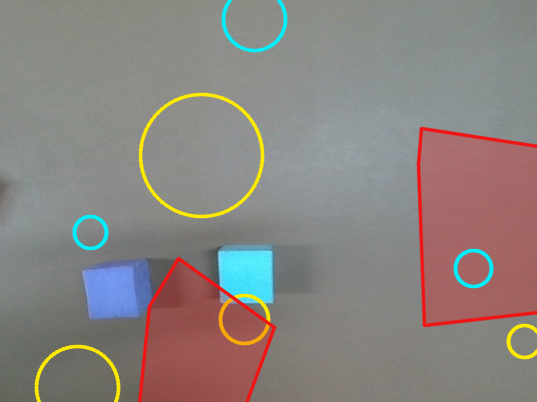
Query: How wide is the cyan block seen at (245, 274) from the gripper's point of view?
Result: 0.061 m
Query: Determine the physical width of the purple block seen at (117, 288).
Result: 0.078 m
